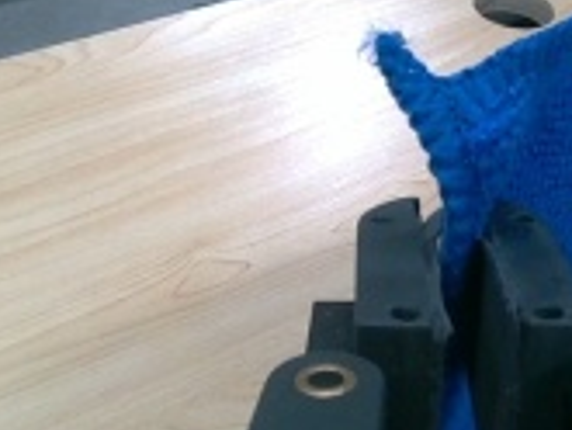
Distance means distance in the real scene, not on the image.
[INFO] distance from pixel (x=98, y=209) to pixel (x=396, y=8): 9 inches
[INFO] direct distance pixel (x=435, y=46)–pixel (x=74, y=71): 8 inches
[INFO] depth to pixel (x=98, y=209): 13 inches
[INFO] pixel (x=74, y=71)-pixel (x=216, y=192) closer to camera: pixel (x=216, y=192)
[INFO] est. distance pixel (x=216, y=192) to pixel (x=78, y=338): 3 inches
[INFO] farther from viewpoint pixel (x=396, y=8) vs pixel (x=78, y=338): pixel (x=396, y=8)
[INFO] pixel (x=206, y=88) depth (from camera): 15 inches
